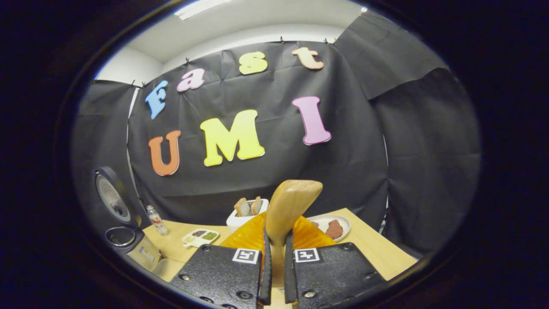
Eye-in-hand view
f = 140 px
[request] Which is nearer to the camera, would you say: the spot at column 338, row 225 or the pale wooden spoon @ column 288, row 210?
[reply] Closer: the pale wooden spoon @ column 288, row 210
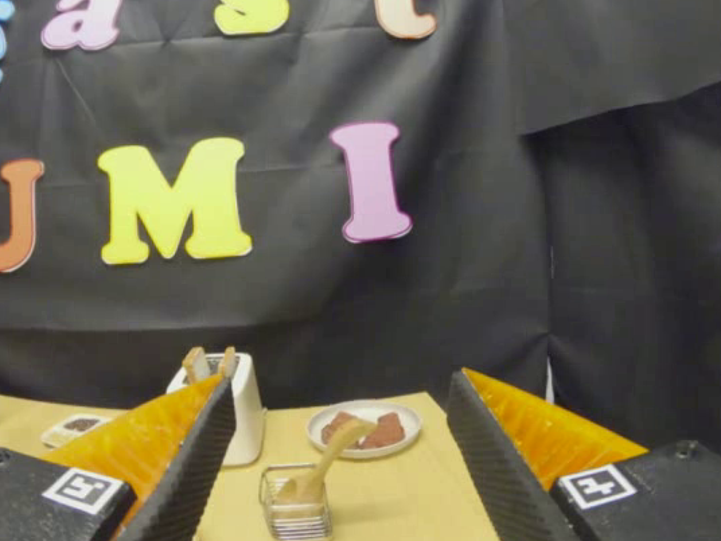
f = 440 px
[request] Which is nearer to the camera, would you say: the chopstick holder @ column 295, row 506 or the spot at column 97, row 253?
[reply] Closer: the chopstick holder @ column 295, row 506
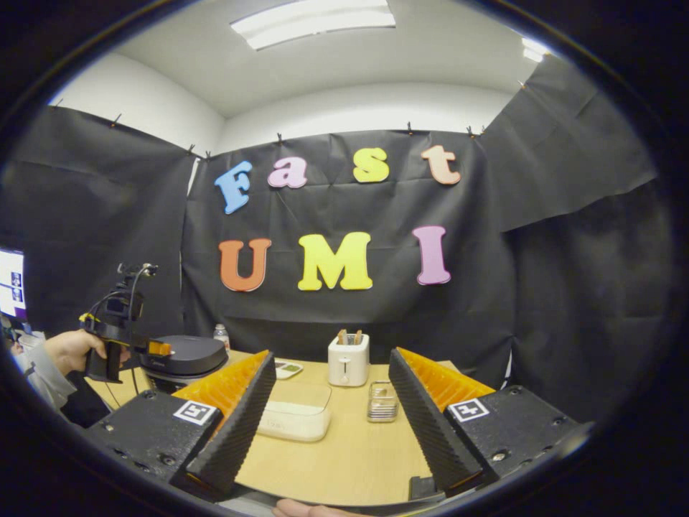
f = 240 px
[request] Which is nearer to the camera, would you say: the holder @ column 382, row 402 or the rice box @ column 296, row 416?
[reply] Closer: the rice box
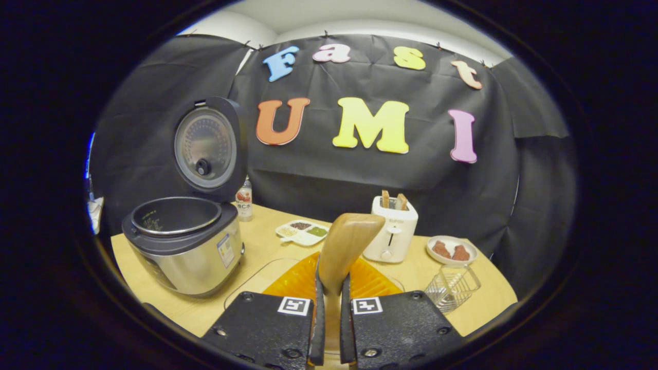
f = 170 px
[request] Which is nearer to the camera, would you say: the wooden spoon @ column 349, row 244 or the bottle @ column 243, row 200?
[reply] Closer: the wooden spoon
